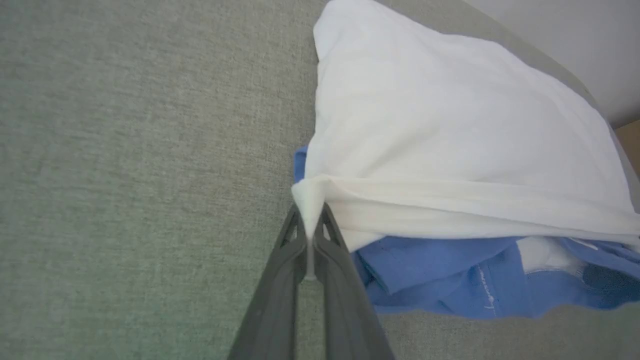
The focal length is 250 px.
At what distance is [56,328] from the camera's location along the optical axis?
3.09 inches

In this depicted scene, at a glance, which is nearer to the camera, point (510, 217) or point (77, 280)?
point (77, 280)

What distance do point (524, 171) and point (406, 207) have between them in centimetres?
9.1

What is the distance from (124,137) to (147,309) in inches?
2.71

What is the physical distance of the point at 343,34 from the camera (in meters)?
0.15

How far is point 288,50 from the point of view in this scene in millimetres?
147

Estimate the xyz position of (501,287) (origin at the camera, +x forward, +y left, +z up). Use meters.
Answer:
(0.131, -0.101, -0.062)

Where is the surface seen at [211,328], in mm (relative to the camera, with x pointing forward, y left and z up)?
(95, 41, -60)

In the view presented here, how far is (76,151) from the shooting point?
94mm

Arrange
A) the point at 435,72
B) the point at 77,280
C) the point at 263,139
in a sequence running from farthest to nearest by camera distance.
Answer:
the point at 435,72
the point at 263,139
the point at 77,280

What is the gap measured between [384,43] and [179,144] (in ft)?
0.41

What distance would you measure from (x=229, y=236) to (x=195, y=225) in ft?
0.05

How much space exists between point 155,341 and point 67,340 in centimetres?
2.8

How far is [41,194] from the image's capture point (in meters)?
0.09

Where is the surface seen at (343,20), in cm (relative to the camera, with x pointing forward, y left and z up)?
(15.3, -1.6, 9.7)

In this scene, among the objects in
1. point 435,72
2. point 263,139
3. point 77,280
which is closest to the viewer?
point 77,280

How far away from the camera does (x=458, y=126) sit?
137 millimetres

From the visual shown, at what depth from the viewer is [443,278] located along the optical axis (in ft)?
0.39

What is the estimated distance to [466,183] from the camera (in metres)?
0.13

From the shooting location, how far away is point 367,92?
13.0 cm

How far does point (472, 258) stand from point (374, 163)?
7.3 cm

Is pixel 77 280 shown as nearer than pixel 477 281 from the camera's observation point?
Yes

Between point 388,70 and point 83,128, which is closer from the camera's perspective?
point 83,128
